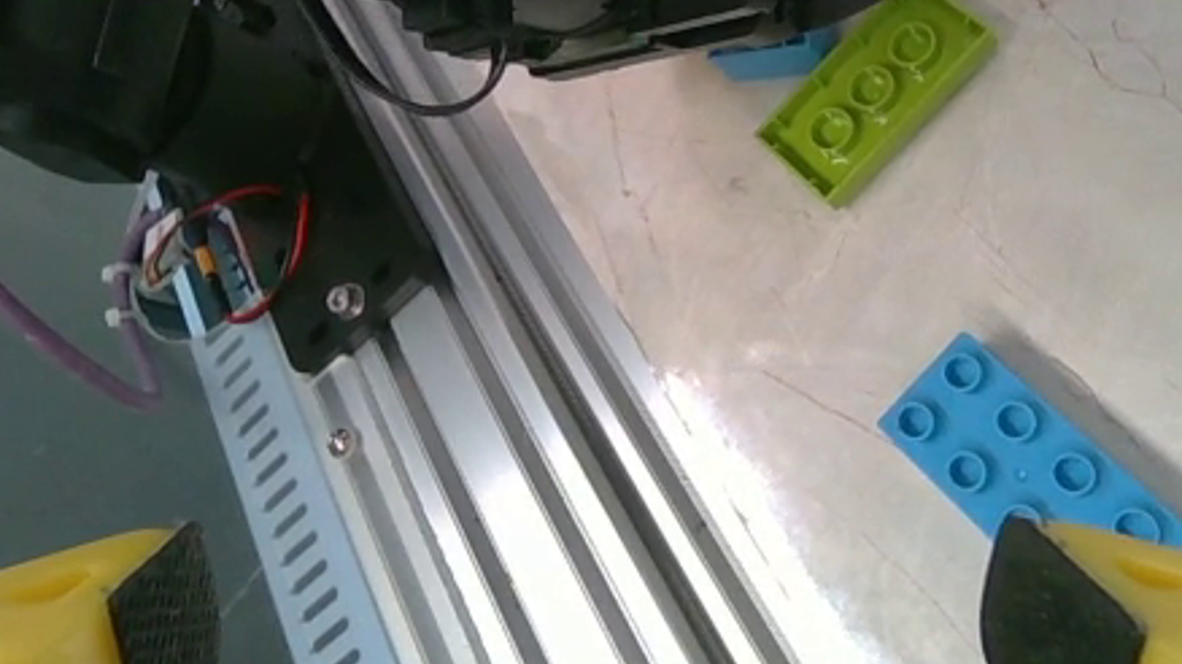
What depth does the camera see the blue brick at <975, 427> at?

0.246 m

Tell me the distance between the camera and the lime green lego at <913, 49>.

0.293 m

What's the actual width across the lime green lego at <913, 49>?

0.033 m

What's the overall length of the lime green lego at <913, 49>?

0.062 m

